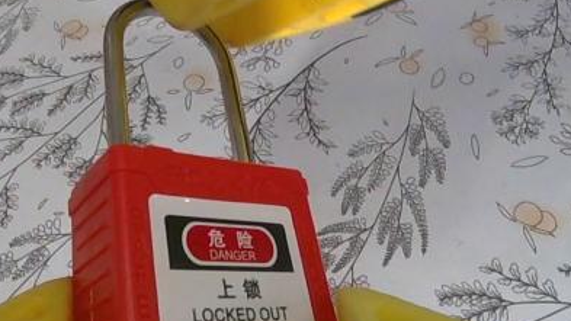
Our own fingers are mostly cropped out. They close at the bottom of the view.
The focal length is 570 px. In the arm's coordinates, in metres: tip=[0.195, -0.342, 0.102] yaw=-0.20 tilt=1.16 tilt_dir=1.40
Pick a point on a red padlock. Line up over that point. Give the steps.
Red padlock: pixel (212, 313)
Going straight down, the gripper lands at: (220, 316)
Offset right in the image ≈ 0.000 m
Offset up in the image ≈ -0.004 m
Image right, in the arm's axes = (cos(yaw), sin(yaw)) = (cos(-0.20), sin(-0.20)) = (0.980, -0.199)
Image up, in the arm's axes = (-sin(yaw), cos(yaw)) = (0.199, 0.980)
Move = offset right × image right + offset up × image up = 0.000 × (0.980, -0.199) + (-0.004) × (0.199, 0.980) = (-0.001, -0.004) m
Target = tip + move = (0.195, -0.342) + (-0.001, -0.004) = (0.194, -0.346) m
Distance to move = √((-0.001)² + (-0.004)²) = 0.004 m
Lined up before moving (within 0.02 m)? 0.004 < 0.02, so yes
